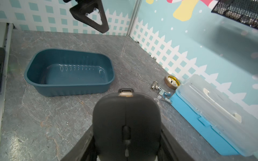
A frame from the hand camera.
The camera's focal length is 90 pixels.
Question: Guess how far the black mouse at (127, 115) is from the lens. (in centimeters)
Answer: The black mouse at (127, 115) is at a depth of 7.0 cm.

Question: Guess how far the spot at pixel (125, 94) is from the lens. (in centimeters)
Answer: The spot at pixel (125, 94) is at a depth of 7.5 cm.

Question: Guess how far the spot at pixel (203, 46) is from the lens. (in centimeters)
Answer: The spot at pixel (203, 46) is at a depth of 48.9 cm.

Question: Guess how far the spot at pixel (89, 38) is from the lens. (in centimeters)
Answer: The spot at pixel (89, 38) is at a depth of 58.4 cm.

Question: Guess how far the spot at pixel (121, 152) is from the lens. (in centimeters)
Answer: The spot at pixel (121, 152) is at a depth of 7.2 cm.

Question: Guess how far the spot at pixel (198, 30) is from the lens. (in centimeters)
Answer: The spot at pixel (198, 30) is at a depth of 49.1 cm.

